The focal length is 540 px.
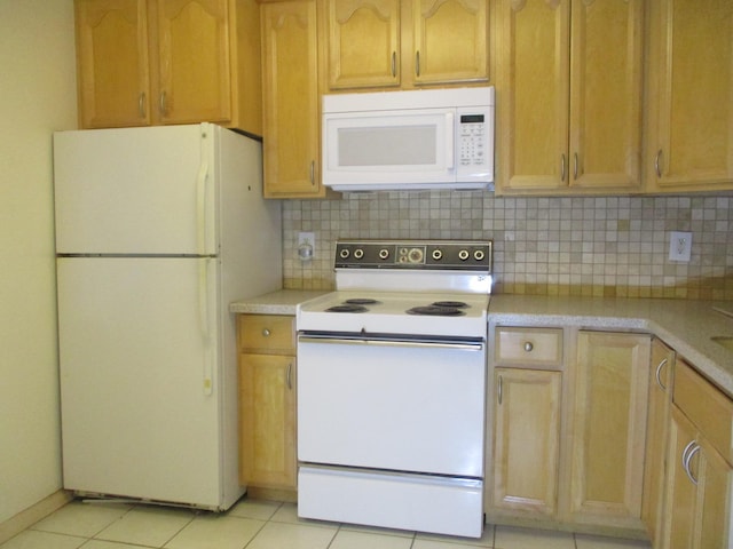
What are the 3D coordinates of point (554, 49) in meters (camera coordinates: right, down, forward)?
(0.74, -0.88, 2.11)

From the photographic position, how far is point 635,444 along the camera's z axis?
74.7 inches

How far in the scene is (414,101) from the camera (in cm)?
215

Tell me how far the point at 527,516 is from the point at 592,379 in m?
0.58

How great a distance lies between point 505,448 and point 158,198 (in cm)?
162

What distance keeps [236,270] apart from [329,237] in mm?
591

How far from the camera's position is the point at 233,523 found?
2131mm

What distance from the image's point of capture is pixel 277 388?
2188mm

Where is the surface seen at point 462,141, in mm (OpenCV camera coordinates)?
(378, -528, 2133)

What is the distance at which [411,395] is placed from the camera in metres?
1.99

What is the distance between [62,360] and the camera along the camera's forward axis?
87.6 inches

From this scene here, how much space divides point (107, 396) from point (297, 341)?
2.69ft

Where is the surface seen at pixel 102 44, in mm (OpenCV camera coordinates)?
(-1137, -994, 2322)

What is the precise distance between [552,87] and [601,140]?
0.28 metres

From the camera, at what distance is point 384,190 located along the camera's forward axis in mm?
2506

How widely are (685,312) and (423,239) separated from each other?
110 centimetres

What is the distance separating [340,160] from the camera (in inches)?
88.6

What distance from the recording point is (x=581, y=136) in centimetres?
211
